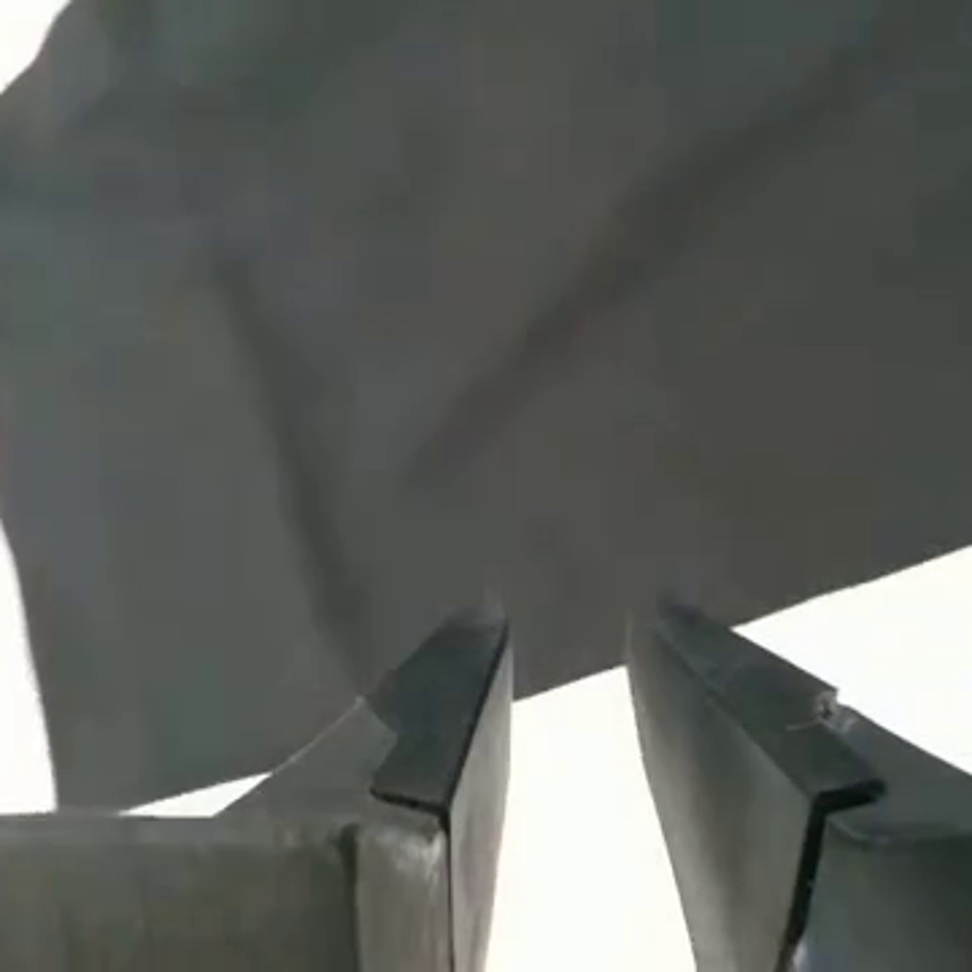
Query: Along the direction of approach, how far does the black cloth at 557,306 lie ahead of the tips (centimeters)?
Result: About 10.9cm.
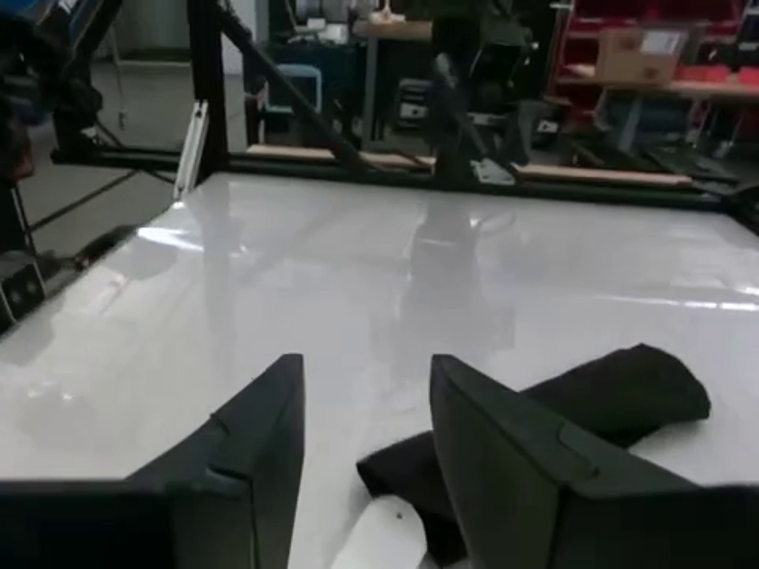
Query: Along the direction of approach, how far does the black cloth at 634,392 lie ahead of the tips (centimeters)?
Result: About 17.1cm.
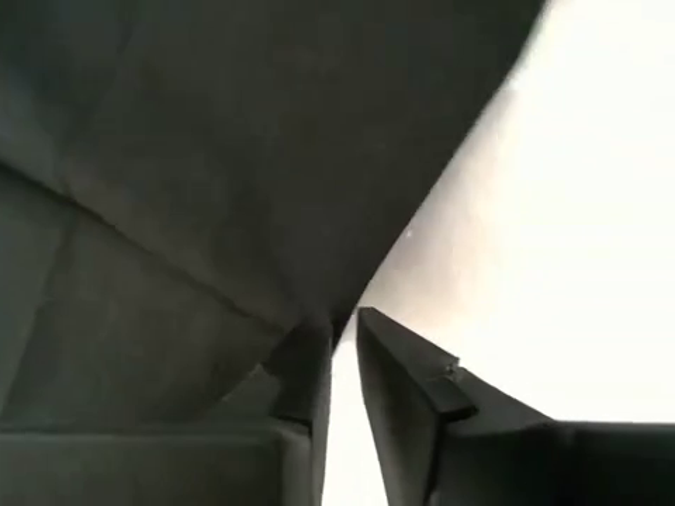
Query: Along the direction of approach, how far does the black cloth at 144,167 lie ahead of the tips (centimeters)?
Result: About 5.4cm.
